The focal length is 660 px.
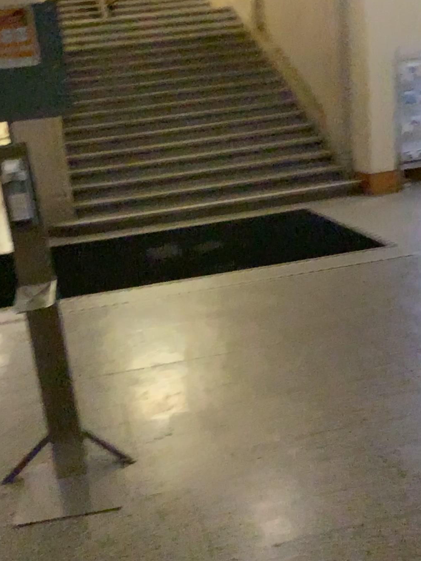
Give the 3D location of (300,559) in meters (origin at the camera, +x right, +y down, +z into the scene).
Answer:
(0.28, 0.87, 2.08)

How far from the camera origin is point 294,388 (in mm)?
3201

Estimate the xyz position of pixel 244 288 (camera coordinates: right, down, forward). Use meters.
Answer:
(0.24, 0.06, 4.75)

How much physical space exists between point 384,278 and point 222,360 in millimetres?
1598

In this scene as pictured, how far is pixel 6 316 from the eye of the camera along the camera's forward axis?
4636mm

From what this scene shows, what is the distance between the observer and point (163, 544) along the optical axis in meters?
2.20

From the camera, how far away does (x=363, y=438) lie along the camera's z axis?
2.71m

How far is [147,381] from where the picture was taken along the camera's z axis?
3410 mm

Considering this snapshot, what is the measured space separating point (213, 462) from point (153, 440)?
32cm

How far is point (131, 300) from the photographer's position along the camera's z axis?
467 centimetres

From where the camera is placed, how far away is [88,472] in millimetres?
2634

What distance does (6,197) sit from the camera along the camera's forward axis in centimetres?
232

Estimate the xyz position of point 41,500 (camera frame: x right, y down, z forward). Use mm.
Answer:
(-640, 833, 2489)

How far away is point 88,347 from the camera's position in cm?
392

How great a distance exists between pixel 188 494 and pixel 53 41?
1.76m
